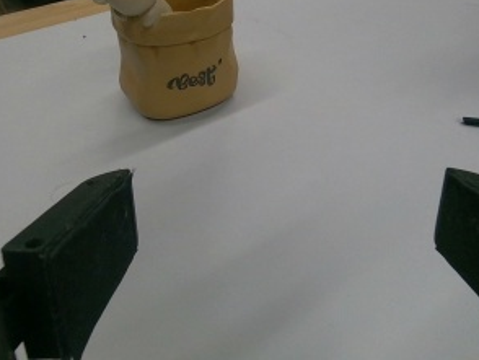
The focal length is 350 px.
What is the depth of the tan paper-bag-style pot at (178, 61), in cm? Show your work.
Actual size ≈ 7.1 cm
Opposite edges: (120, 47), (232, 39)
Size in the image = √((232 - 120)² + (47 - 39)²) = 112 px
Distance = focal length × actual size / size in the image = 350 × 7.1 / 112 = 22.2 cm
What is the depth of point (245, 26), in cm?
34.0
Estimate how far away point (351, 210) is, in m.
0.206
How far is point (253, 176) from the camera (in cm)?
22.2
